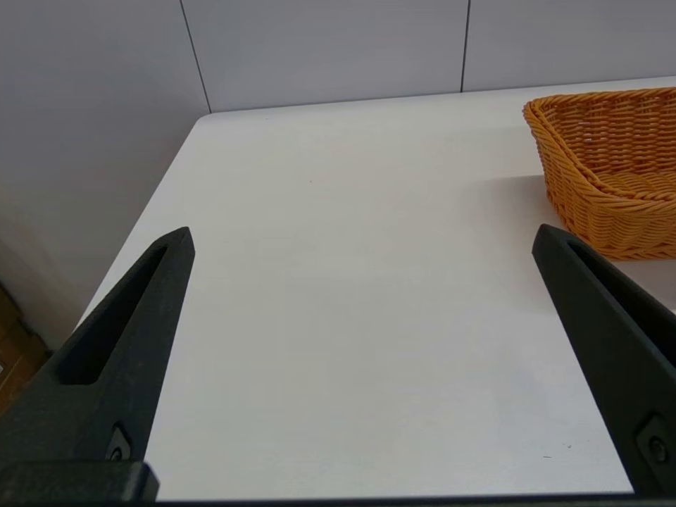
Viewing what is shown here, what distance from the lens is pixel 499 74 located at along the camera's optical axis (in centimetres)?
69.3

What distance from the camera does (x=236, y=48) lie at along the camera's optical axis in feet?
2.14

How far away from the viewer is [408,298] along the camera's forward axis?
388 mm

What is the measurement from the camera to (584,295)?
0.10 meters

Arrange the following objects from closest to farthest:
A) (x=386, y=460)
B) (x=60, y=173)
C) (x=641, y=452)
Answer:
(x=641, y=452), (x=386, y=460), (x=60, y=173)

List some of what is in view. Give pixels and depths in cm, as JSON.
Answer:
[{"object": "orange-tan basket", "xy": [661, 169], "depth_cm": 50.2}]

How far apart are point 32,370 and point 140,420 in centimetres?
117.3

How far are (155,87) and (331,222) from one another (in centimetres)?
39.6

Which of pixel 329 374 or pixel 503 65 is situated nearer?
pixel 329 374

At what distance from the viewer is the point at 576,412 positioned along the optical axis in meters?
0.30

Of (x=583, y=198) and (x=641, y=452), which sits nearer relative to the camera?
(x=641, y=452)

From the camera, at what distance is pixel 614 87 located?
0.67 m

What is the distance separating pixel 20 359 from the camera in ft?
3.25

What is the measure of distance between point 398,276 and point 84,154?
599mm

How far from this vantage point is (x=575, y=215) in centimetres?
39.2

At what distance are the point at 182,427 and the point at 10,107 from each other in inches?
25.15

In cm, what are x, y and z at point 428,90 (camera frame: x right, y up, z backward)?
(14.0, 25.2, -70.4)

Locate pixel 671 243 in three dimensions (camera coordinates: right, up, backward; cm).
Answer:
(27.8, 0.8, -37.6)
